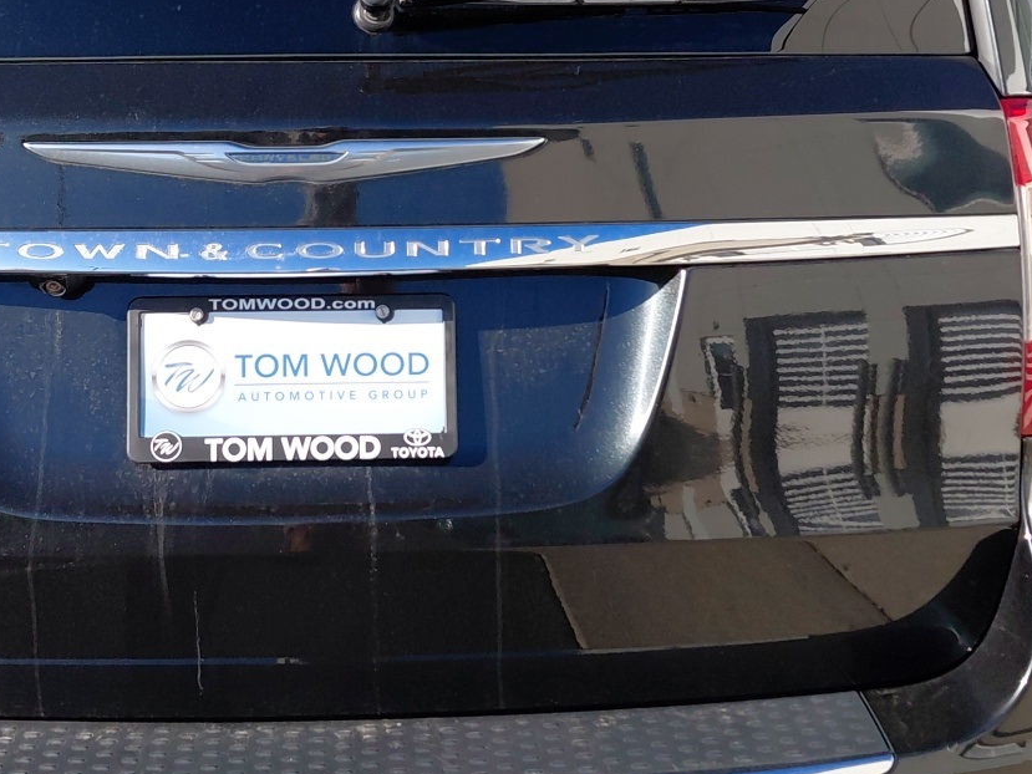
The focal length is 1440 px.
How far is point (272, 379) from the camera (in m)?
1.362
